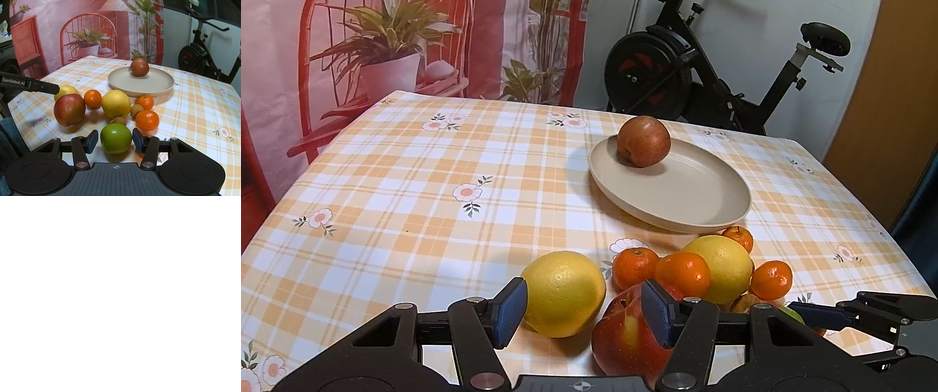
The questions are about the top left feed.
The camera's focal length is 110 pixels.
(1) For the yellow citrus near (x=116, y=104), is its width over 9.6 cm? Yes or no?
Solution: no
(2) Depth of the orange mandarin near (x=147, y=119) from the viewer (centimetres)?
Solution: 18.2 cm
